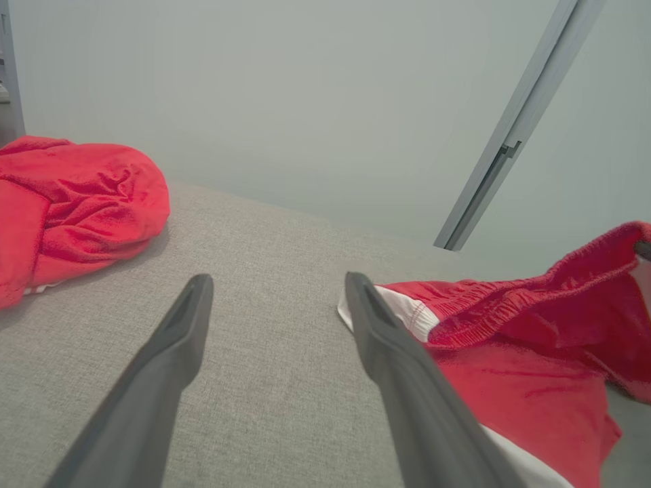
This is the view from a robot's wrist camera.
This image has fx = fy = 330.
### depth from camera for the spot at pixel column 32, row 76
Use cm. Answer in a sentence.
I'd estimate 60.3 centimetres.

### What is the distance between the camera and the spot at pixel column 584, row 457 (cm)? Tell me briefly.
About 22.4 centimetres from the camera.

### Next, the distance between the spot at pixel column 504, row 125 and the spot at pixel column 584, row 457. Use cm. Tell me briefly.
61.1 centimetres or so.

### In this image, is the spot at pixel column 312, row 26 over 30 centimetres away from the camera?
Yes.

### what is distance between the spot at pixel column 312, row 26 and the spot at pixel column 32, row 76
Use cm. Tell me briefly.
About 56.8 centimetres, straight-line.

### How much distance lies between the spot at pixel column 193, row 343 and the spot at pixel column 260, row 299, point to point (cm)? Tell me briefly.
Close to 19.8 centimetres.

